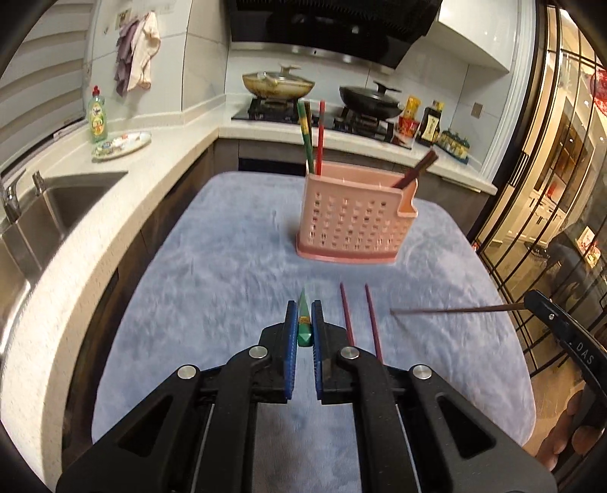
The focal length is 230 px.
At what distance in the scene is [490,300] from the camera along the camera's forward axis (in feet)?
1.196

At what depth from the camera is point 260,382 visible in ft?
0.219

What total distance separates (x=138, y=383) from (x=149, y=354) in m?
0.043

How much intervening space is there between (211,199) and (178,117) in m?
0.458

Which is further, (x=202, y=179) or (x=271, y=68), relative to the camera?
(x=271, y=68)

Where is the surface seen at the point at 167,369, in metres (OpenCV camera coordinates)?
(-0.163, 0.147, 0.214)

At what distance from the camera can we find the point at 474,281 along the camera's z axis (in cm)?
40.2

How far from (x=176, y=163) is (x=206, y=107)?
23.64 inches

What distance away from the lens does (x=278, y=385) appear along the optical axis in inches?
2.56

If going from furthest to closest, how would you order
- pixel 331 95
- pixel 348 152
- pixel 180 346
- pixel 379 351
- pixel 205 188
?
pixel 331 95 > pixel 348 152 > pixel 205 188 > pixel 379 351 > pixel 180 346

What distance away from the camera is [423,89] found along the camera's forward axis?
106.7cm

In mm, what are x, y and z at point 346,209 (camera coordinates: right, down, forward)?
(60, -53, 327)

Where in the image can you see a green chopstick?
(304, 326)

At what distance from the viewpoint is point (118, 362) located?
0.649 feet

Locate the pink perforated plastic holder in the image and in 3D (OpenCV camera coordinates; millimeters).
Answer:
(351, 224), at (71, -33, 344)

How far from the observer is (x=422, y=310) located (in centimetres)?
33.4

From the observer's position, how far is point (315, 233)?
0.360 meters

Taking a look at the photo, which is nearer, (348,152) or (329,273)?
(329,273)

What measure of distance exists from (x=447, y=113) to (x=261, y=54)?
121.7 cm

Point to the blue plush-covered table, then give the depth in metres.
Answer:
(213, 273), 0.335 metres
